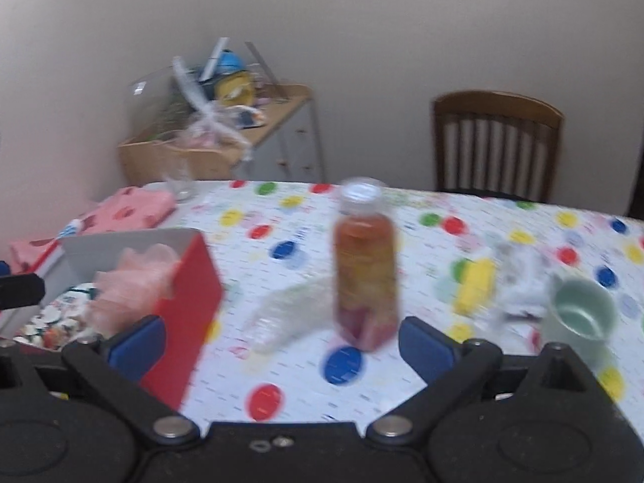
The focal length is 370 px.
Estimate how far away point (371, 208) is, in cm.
31.6
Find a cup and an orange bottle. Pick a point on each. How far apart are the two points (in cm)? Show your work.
Cup: at (580, 319), depth ~ 32.3 cm
Orange bottle: at (366, 301), depth ~ 35.5 cm
Difference across the image ~ 26.6 cm
Depth difference = 35.5 - 32.3 = 3.2 cm
Straight-line distance = sqrt(difference across the image**2 + depth difference**2) = sqrt(26.6**2 + 3.2**2) = 26.8 cm
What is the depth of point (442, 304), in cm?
43.2
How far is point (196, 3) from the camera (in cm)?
116.9
